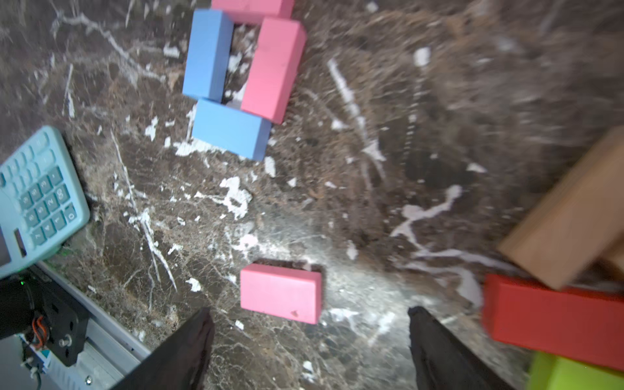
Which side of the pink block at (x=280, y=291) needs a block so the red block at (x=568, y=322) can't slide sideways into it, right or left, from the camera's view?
Right.
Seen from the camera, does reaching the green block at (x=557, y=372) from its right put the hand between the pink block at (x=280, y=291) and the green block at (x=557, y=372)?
No.
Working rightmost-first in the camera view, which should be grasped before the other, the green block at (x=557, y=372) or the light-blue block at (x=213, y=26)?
The green block.
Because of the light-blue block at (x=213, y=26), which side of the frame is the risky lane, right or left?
Left.
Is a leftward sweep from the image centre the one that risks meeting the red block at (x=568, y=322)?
No.
